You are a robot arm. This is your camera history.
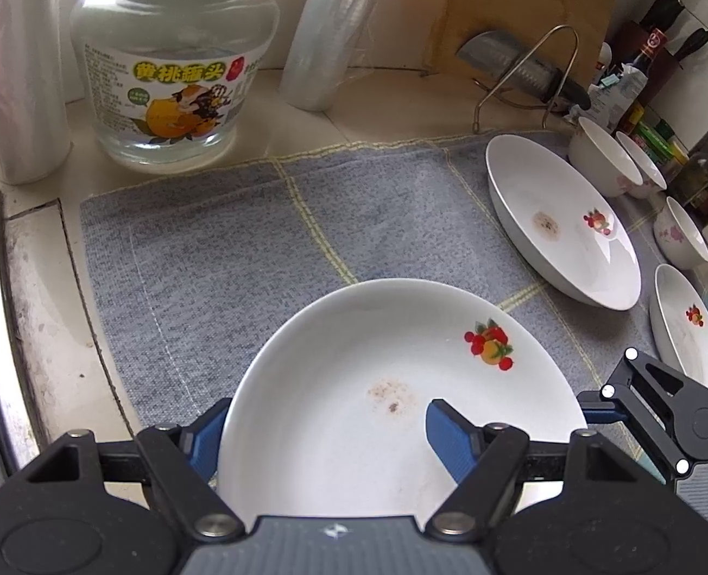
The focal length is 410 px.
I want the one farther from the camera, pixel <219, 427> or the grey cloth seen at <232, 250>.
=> the grey cloth seen at <232, 250>
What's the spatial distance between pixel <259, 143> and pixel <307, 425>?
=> roughly 190 millimeters
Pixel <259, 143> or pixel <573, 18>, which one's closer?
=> pixel <259, 143>
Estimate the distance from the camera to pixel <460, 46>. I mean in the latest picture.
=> roughly 294 millimeters
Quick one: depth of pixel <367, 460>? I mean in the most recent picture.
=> roughly 157 millimeters
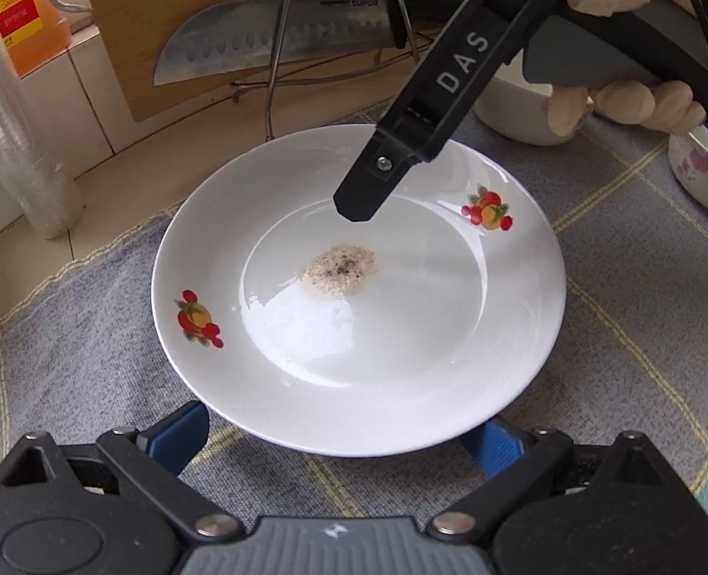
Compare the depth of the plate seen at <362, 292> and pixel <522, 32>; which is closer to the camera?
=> pixel <522, 32>
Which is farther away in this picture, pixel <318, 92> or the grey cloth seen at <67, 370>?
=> pixel <318, 92>
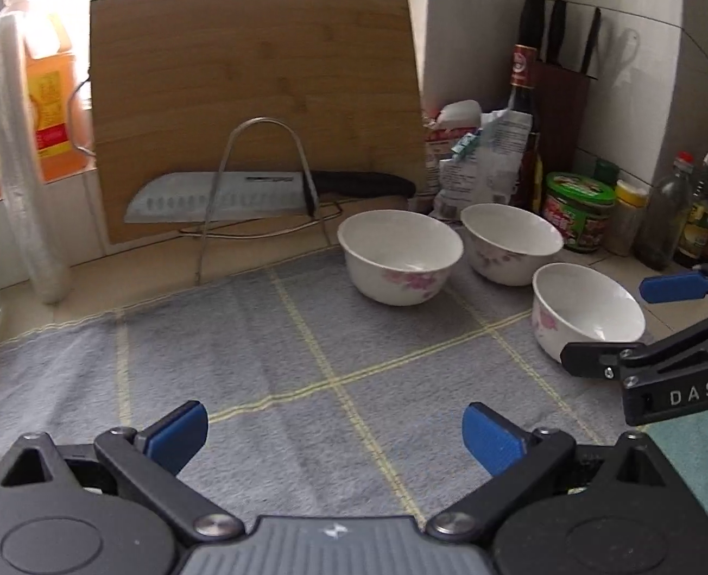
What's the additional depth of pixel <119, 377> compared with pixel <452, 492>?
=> roughly 54 millimeters
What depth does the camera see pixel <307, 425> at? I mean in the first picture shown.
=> roughly 153 millimeters
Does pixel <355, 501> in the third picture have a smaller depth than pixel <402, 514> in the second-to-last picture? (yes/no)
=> no
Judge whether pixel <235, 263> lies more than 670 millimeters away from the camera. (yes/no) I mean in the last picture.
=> no
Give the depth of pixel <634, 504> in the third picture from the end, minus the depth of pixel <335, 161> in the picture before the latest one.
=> -169 millimeters
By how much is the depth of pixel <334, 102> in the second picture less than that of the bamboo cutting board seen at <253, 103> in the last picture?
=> 56 millimeters
